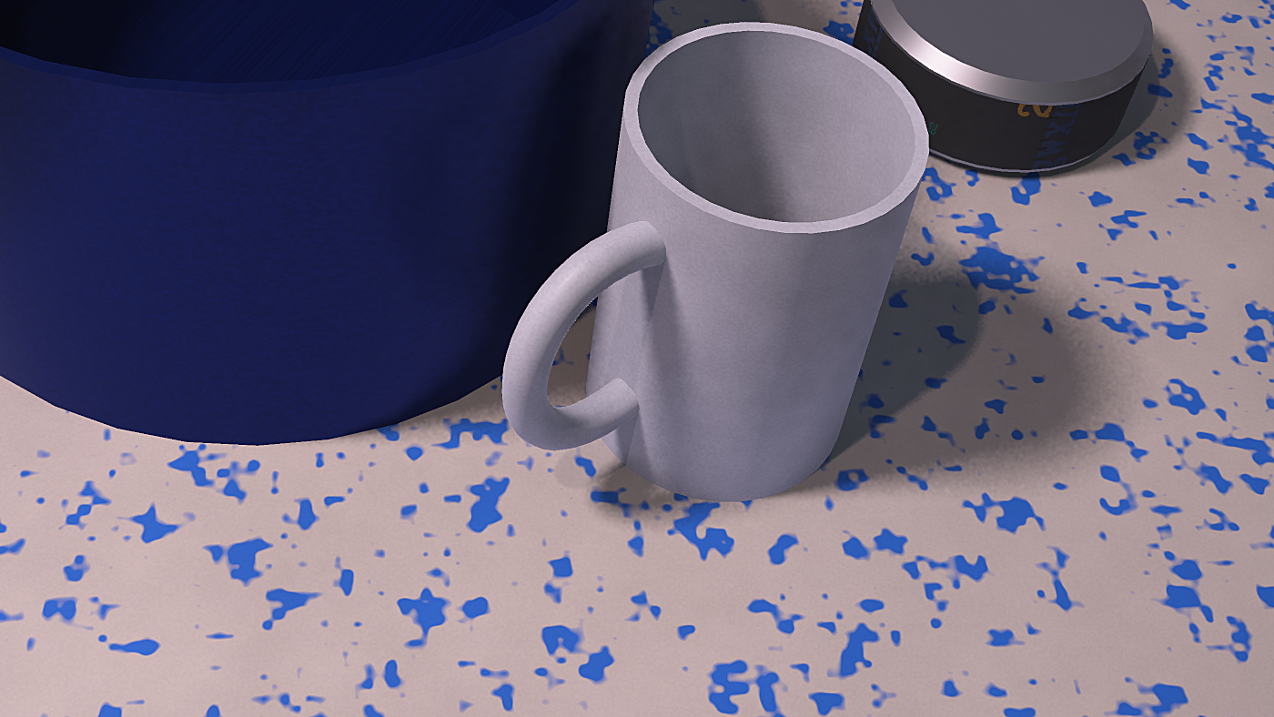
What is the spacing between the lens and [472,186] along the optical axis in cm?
37.2

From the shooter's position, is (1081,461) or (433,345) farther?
(1081,461)

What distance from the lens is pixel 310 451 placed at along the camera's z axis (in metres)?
0.42

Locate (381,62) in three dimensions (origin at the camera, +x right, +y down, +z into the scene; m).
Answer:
(-0.075, -0.087, 0.503)

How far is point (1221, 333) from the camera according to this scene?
0.47 m

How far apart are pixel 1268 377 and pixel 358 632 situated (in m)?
0.25

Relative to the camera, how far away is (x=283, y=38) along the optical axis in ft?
1.66

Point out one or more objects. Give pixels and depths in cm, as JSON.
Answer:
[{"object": "mug", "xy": [722, 288], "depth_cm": 36.3}]

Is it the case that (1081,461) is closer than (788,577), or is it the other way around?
(788,577)

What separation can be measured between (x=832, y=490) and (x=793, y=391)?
0.04m

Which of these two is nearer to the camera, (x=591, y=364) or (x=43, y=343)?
(x=43, y=343)

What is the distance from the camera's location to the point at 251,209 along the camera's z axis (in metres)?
0.35

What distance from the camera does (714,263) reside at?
1.176ft

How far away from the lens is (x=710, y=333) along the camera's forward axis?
14.74 inches

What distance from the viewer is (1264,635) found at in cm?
41.2

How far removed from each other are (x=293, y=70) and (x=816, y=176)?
0.554 feet

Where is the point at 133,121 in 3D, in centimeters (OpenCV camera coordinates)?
(-9.7, -4.6, 33.2)

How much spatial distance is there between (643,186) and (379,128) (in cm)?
5.6
